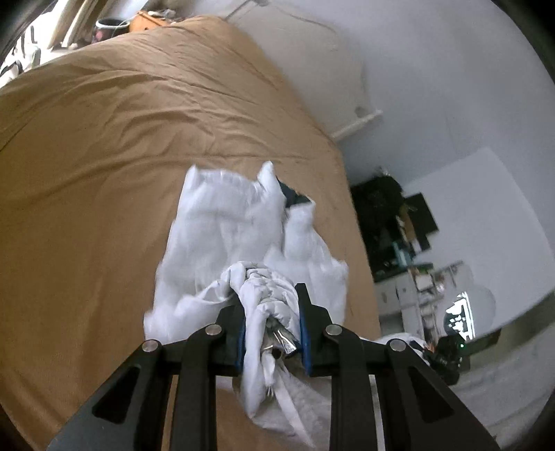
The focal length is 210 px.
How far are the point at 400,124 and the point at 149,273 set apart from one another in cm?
217.1

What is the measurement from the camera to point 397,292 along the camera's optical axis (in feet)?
5.053

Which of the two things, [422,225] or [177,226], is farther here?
[422,225]

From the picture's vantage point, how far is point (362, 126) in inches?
64.91

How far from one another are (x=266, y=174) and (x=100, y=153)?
1.252ft

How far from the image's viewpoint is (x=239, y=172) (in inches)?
19.90

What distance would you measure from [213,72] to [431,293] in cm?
216.3

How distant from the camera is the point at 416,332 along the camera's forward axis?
1.246 meters

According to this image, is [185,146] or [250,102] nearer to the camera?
[185,146]

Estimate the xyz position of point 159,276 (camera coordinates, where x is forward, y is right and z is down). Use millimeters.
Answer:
(258, -156, 63)

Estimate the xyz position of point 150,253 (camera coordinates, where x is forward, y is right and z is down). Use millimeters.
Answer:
(272, -180, 34)

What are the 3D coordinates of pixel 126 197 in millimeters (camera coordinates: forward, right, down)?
(264, -223, -50)

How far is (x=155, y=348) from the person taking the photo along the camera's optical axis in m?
0.063

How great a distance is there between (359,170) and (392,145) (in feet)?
1.554

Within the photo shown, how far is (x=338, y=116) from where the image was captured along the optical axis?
1.594 metres

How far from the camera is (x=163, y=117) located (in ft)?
1.171

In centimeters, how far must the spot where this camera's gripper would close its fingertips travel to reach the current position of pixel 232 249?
22.7

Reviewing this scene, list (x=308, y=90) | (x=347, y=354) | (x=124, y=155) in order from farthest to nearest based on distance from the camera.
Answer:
(x=308, y=90) > (x=124, y=155) > (x=347, y=354)

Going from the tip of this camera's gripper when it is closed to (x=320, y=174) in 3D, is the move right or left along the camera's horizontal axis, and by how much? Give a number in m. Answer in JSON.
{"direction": "right", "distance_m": 0.236}

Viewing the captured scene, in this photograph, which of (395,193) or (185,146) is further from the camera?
(395,193)

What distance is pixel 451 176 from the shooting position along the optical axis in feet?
5.933

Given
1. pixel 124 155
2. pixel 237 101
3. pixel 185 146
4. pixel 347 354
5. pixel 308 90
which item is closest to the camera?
pixel 347 354

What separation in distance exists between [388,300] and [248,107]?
173.8cm

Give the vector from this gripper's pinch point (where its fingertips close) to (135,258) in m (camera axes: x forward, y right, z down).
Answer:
(0.118, -0.192, 0.005)

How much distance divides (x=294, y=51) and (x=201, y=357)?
172.5 cm

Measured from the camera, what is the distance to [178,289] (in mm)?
259

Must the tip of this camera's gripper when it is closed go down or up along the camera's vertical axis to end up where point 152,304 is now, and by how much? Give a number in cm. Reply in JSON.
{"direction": "down", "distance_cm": 6.4}
